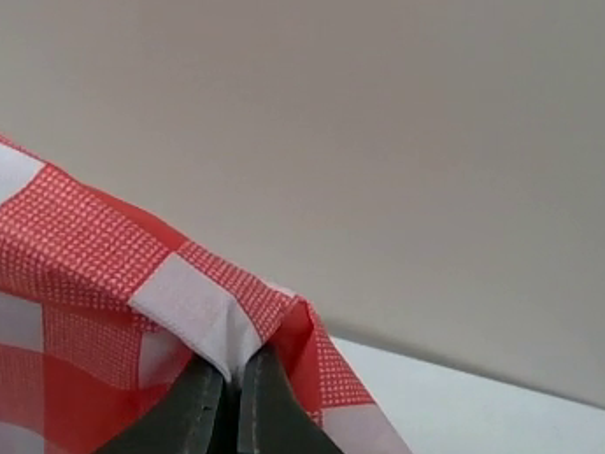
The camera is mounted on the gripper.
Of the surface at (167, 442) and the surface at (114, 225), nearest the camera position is the surface at (167, 442).
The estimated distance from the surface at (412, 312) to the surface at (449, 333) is 44 mm.
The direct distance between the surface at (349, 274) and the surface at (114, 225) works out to 527 mm.
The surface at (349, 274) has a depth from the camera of 651 mm.
